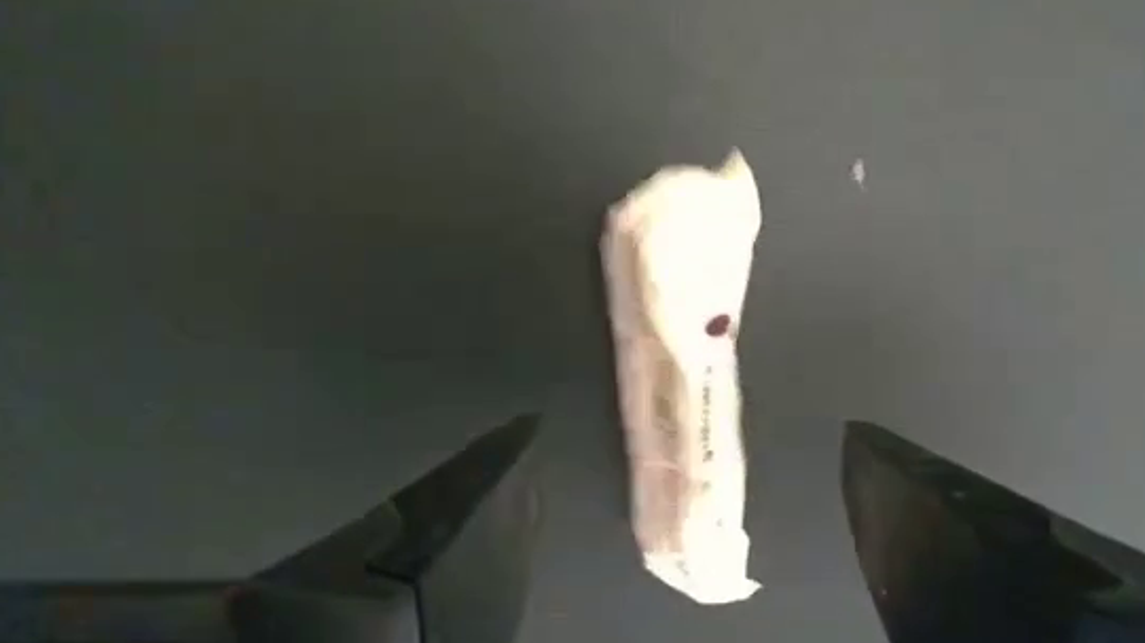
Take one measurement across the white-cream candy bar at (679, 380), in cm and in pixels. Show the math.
Actual size ≈ 8.1 cm
Opposite edges: (679, 591), (681, 168)
Size in the image = √((681 − 679)² + (591 − 168)²) = 423 px
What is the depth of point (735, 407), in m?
0.125
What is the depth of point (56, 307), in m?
0.120
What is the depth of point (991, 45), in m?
0.122
